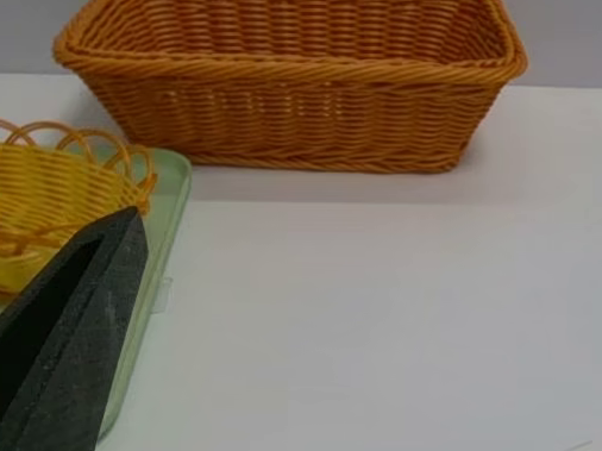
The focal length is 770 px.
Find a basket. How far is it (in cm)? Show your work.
Location: (308, 73)
Endpoints: (64, 64), (509, 80)
Apparent size = √((509 − 64)² + (80 − 64)²) = 445 px
Real size ≈ 26.2 cm
Distance = focal length × real size / apparent size = 770 × 26.2 / 445 = 45.3 cm
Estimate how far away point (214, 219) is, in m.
0.471
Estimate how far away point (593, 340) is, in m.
0.390
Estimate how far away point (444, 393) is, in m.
0.355
